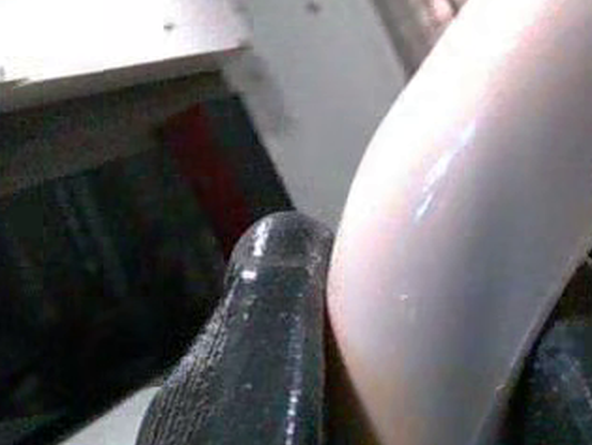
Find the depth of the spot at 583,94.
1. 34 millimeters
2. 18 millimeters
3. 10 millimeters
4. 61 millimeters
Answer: 4
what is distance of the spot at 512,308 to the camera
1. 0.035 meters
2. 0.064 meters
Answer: 2
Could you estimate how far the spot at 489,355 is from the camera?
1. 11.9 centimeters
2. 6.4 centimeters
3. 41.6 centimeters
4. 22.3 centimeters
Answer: 2
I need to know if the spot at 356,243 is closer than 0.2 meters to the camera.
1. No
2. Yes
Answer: 2
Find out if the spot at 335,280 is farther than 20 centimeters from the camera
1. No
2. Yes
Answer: 1
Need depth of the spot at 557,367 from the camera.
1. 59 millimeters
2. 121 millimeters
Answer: 1
